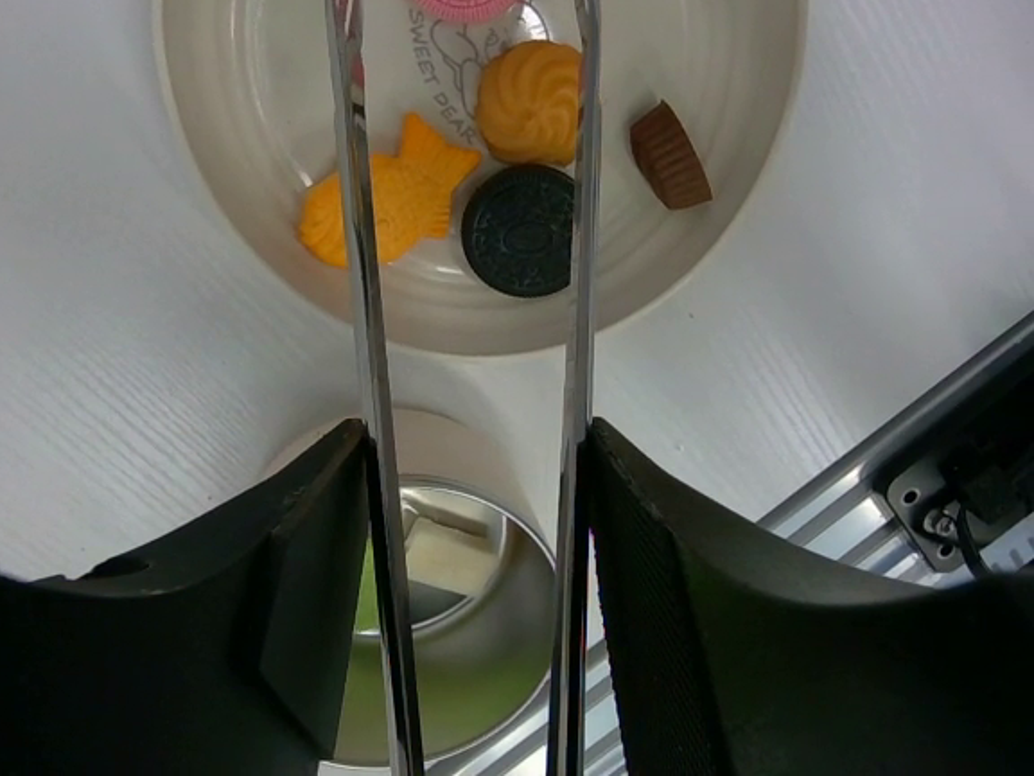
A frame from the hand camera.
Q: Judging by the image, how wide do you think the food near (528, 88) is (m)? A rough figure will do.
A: approximately 0.03 m
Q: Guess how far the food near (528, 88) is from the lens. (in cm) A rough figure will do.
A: approximately 23 cm
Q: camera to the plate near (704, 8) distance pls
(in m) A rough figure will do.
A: approximately 0.24 m
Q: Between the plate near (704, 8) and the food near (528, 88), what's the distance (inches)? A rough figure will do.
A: approximately 3 in
